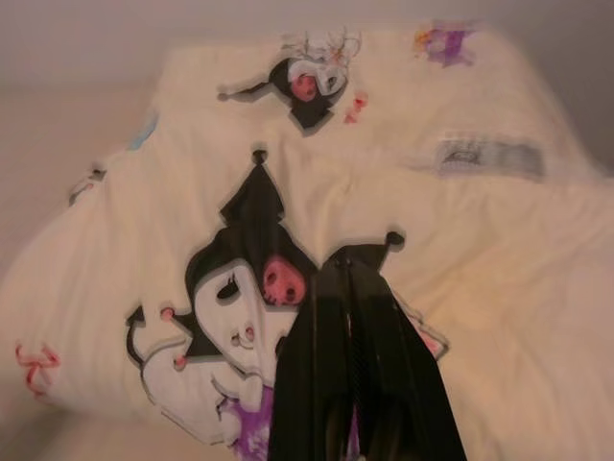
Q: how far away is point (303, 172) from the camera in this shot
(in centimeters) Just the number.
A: 39.8
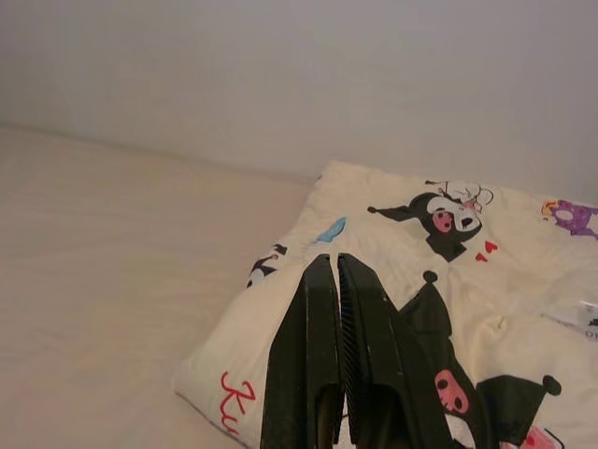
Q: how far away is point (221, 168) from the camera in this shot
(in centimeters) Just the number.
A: 96.8
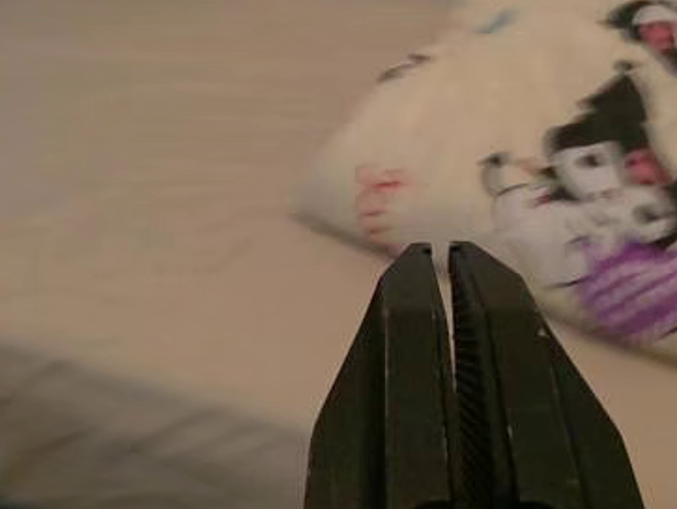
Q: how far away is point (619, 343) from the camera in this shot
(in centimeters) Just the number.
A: 55.0
